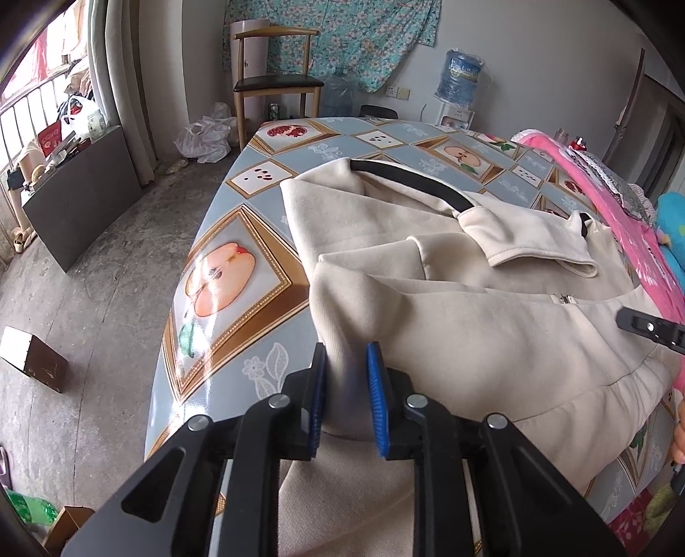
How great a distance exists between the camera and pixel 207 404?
130 millimetres

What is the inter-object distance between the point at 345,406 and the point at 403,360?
0.038 m

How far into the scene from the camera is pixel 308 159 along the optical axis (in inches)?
11.89

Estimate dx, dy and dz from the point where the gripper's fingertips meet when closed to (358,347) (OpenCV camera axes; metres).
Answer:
(0.008, -0.007, -0.007)

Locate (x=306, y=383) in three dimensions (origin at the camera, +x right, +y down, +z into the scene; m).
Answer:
(-0.013, 0.034, 0.089)

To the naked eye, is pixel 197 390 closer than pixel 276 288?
Yes

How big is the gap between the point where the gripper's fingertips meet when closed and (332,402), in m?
0.028

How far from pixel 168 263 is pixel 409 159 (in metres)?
0.817

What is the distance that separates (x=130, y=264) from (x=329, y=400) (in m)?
1.005

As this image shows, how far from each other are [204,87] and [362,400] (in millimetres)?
1706

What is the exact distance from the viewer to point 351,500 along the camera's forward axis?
0.089 m

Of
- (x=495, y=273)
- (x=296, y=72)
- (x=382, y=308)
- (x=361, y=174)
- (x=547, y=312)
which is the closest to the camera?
(x=382, y=308)

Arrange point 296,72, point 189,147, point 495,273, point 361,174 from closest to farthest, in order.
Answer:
point 495,273
point 361,174
point 189,147
point 296,72

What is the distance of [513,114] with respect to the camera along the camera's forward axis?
4.577 ft

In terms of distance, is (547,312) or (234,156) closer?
(547,312)

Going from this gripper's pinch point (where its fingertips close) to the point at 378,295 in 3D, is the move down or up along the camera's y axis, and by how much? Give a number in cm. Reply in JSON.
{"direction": "up", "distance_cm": 3.1}

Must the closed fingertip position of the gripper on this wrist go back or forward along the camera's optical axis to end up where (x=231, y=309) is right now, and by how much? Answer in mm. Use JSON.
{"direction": "forward", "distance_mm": 38}

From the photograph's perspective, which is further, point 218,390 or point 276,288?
point 276,288

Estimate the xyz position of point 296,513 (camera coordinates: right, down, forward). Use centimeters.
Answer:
(-2.0, 9.7, 8.1)

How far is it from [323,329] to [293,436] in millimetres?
61

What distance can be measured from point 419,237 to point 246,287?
13.0cm

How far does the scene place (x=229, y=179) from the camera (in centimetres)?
27.8

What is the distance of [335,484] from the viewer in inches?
3.62

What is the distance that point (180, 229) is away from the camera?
855 millimetres

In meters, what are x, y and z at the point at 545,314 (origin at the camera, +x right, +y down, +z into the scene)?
(0.151, 0.019, 0.153)

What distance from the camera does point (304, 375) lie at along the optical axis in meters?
0.095

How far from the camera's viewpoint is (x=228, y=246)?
0.674 ft
